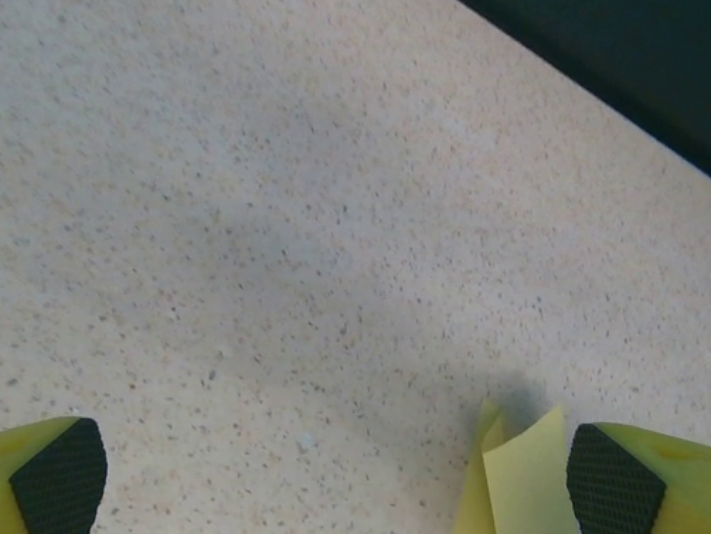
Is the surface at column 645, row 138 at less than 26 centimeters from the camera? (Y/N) N
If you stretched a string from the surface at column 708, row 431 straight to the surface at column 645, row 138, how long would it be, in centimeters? 29.0 centimeters
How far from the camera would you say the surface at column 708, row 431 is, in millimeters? 471 millimeters
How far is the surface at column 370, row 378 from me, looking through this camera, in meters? 0.341 meters
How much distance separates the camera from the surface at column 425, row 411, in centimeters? 35.1 centimeters
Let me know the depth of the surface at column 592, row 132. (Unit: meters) 0.537 meters
